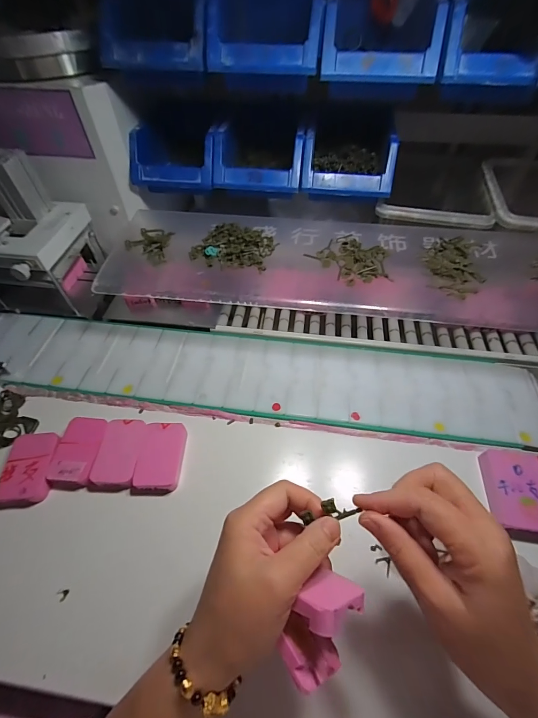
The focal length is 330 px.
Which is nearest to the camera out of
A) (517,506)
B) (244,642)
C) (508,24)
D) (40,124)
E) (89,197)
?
(244,642)

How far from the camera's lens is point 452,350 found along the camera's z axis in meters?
0.47

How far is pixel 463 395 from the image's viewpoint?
1.348 feet

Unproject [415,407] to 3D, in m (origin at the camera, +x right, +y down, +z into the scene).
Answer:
(0.179, 0.060, 0.407)

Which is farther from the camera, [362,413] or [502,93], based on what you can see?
[502,93]

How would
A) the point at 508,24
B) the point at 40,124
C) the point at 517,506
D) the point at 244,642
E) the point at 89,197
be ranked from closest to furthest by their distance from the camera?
the point at 244,642 < the point at 517,506 < the point at 508,24 < the point at 40,124 < the point at 89,197

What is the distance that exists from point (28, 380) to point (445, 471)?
1.584 feet

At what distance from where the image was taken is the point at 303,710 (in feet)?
0.84

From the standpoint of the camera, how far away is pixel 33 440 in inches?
14.69

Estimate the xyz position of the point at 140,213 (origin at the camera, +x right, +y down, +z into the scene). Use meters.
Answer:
(-0.196, -0.221, 0.508)

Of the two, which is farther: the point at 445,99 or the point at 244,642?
the point at 445,99

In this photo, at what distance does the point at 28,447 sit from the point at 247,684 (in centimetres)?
31.4

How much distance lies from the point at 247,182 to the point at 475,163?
1.286 feet

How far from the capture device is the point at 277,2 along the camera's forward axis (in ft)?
1.38

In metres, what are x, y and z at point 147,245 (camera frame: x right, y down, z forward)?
(-0.164, -0.153, 0.448)

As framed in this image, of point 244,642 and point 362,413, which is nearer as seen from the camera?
point 244,642

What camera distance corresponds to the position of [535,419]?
39.8 centimetres

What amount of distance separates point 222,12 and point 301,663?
677 millimetres

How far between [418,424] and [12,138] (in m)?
0.66

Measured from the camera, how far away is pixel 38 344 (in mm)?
470

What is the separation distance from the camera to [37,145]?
1.511 ft

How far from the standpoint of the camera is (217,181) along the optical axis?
47.3cm

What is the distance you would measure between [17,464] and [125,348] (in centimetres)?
18.0
